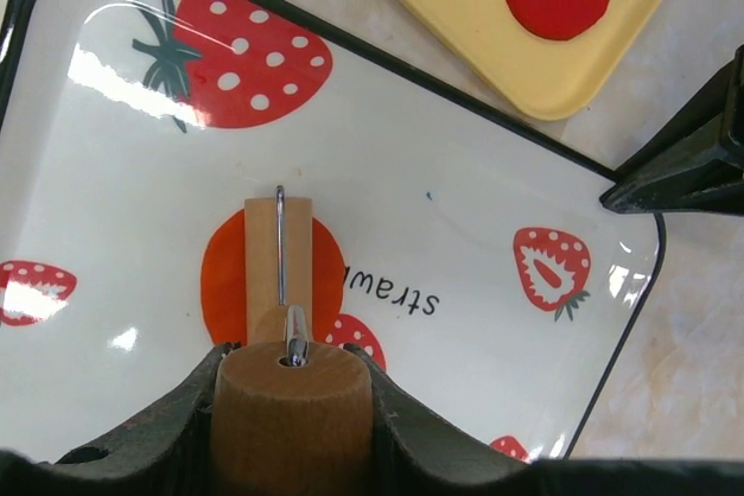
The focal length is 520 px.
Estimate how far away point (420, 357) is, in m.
0.29
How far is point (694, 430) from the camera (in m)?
0.37
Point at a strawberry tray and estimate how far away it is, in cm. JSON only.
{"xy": [164, 107], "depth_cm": 22.8}
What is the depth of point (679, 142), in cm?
23.8
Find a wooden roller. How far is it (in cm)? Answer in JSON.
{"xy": [290, 444], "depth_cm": 8.8}
